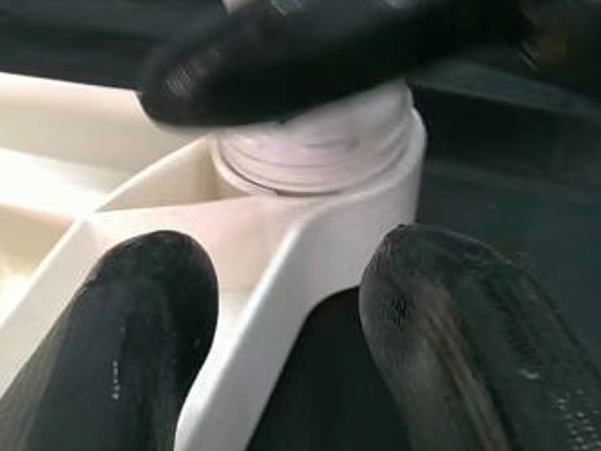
Find the distance between the point at (277, 192) and the camera.
17.3 centimeters

Camera distance of the point at (337, 147)?
16.7 centimeters

For this image, is the point at (420, 288) less than 4 centimeters away from the camera?
nope

Need the closer of the point at (136, 450) and the point at (404, 40) to the camera.
the point at (136, 450)

Can you measure the point at (254, 214) to the point at (277, 192)?
0.8 centimeters

